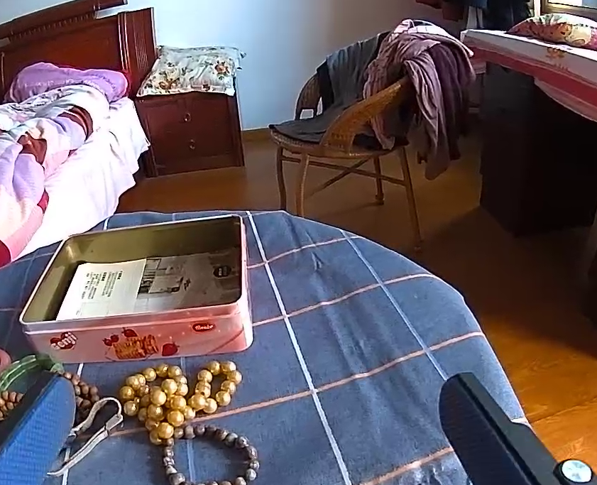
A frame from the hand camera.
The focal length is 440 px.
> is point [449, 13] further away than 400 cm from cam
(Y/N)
N.
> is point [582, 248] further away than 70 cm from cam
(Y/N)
Y.
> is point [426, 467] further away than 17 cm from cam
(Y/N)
Y.
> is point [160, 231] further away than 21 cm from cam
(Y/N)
Y.
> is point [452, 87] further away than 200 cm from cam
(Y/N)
N.
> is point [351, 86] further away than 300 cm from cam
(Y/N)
N.
